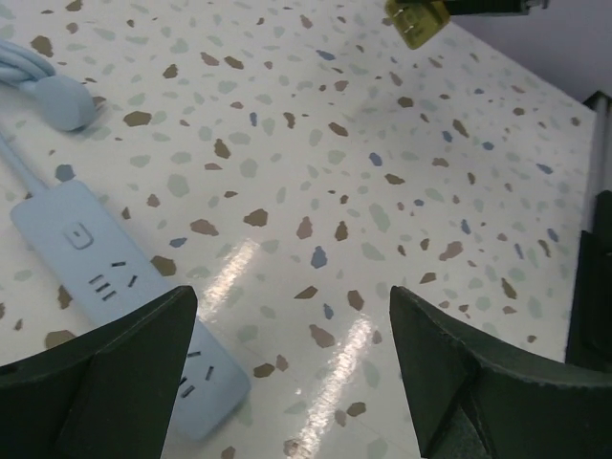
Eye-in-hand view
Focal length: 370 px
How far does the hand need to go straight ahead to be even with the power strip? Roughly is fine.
5 cm
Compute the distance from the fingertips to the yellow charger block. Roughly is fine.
23 cm
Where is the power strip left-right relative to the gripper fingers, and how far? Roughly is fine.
12 cm left
